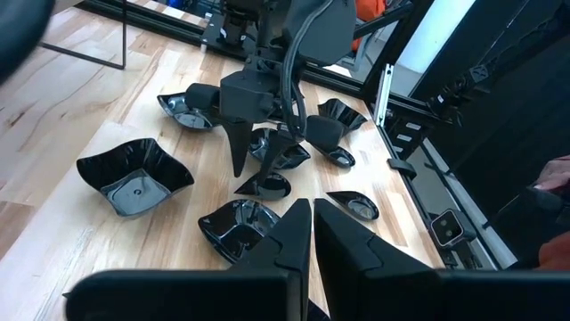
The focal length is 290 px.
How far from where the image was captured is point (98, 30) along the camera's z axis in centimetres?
54.5

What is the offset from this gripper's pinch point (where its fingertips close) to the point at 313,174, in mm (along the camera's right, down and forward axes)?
(33, -2, 353)

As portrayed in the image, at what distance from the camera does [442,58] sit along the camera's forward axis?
277.5 centimetres

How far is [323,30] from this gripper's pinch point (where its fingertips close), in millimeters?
184

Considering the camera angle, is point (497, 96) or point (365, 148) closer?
point (365, 148)

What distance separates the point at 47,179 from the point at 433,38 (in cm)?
364.6

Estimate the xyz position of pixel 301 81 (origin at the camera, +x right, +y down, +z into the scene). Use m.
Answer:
(0.035, -0.199, 0.702)

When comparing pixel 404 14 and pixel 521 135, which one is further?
pixel 521 135

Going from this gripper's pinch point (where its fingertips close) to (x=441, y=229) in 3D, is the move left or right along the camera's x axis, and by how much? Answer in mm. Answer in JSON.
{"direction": "right", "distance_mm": 222}

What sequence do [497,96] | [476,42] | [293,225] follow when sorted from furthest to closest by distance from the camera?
[476,42] → [497,96] → [293,225]

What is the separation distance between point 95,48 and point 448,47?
3042mm

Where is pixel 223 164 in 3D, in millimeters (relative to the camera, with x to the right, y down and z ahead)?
(-88, 2, 406)

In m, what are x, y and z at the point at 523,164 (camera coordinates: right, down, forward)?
(1.563, 0.008, 1.887)

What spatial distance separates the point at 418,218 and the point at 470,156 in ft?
7.172

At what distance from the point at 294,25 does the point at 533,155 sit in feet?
7.393

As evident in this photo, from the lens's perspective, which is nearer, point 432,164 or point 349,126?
point 349,126

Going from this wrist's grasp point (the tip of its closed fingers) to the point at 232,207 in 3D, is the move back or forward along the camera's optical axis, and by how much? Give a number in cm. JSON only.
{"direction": "forward", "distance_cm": 21.1}

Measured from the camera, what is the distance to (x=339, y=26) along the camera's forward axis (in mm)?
241

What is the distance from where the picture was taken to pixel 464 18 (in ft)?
8.505

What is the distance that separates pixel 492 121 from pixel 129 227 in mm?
2532

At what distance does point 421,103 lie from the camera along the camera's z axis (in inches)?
31.99

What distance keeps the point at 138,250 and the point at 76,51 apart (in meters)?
0.393

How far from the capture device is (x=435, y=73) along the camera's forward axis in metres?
2.829

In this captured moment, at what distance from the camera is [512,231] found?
1.872m

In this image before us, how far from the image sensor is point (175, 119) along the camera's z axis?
41.7 cm

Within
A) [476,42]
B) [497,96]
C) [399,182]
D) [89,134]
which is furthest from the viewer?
[476,42]

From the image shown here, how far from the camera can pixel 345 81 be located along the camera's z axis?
29.96 inches
